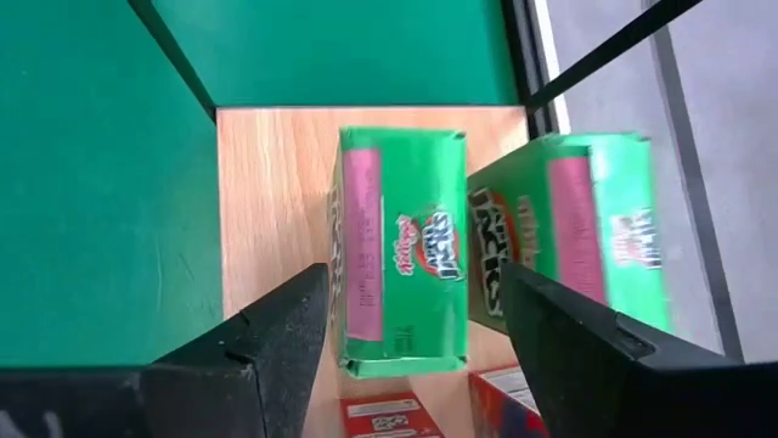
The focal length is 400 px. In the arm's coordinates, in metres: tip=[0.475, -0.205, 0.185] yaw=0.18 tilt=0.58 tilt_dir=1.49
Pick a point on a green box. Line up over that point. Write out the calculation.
Green box: at (561, 198)
Going straight down, the gripper lands at: (420, 286)
Gap right in the image ≈ 0.048 m
Gap up in the image ≈ 0.029 m
Image right, in the arm's axes = (cos(yaw), sin(yaw)) = (cos(0.18), sin(0.18)) = (0.984, 0.179)
Image up, in the arm's axes = (-sin(yaw), cos(yaw)) = (-0.179, 0.984)
Move = gap right × image right + gap up × image up = 0.048 × (0.984, 0.179) + 0.029 × (-0.179, 0.984) = (0.042, 0.037) m
Goal = tip + move = (0.475, -0.205) + (0.042, 0.037) = (0.517, -0.168) m
Length of the move = √(0.042² + 0.037²) = 0.056 m
Already lined up (within 0.02 m)? 0.056 ≥ 0.02, so no
